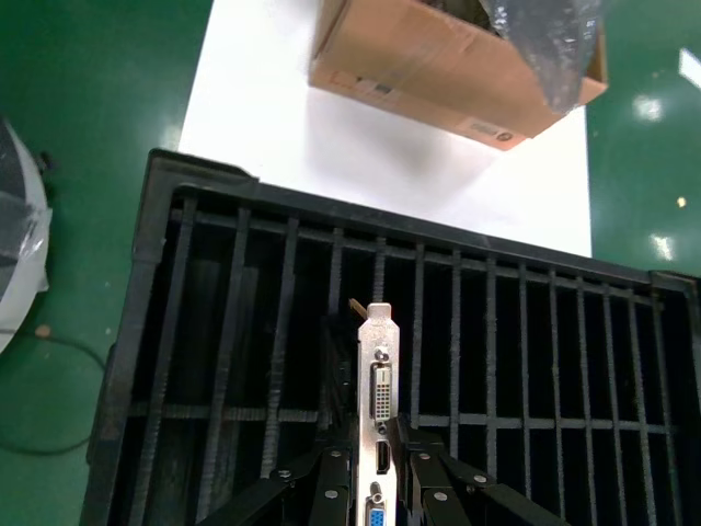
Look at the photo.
Looking through the camera, pixel <548, 288> is about 17in away.
Looking through the camera, pixel <206, 218> is about 13in away.
Looking through the camera, pixel <261, 427> is about 13in away.
Looking through the camera, pixel <417, 39> is about 17in away.
Looking through the camera, pixel <523, 481> is about 15in away.
Looking through the camera, pixel <661, 159> is about 78in away.
Relative to the camera, pixel <24, 244> sits at a depth of 30in.
